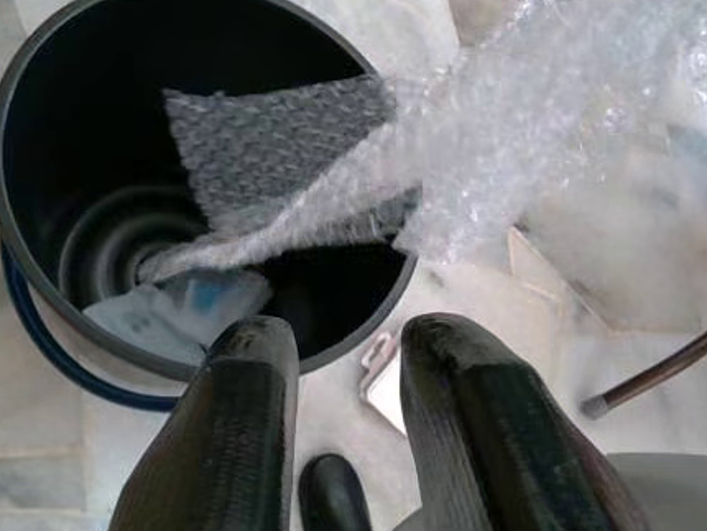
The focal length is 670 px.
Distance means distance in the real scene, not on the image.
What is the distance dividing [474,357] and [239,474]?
3.1 centimetres

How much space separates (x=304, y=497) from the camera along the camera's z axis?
2.152 feet

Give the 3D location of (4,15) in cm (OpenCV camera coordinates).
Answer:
(-37.3, -26.7, 69.0)

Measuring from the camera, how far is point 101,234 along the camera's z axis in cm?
64.5

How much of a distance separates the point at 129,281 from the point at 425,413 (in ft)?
2.005

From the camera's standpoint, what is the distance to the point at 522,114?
222 millimetres

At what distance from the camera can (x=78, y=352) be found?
0.443 meters

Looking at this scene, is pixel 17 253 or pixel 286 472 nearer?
pixel 286 472

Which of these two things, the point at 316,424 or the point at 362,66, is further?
the point at 316,424

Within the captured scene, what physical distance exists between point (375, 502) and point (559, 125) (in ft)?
1.830

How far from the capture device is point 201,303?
0.651 metres

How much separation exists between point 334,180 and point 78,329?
18.8 centimetres

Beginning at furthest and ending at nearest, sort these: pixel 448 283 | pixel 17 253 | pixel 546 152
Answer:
pixel 448 283 > pixel 17 253 > pixel 546 152

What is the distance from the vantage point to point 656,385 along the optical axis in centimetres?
91.4

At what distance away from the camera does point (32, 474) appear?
0.574 meters

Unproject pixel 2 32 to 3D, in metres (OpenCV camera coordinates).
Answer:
(-0.372, -0.248, 0.684)

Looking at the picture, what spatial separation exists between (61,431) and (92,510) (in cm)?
7.8

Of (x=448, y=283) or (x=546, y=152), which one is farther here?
(x=448, y=283)

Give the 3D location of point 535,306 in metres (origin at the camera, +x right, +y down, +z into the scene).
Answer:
(0.228, 0.053, 0.862)

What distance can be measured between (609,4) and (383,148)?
9.0 centimetres

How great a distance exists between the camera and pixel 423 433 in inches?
3.39

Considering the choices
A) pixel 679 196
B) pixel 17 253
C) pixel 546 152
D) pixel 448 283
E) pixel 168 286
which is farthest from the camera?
pixel 679 196

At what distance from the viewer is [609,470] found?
0.065 meters
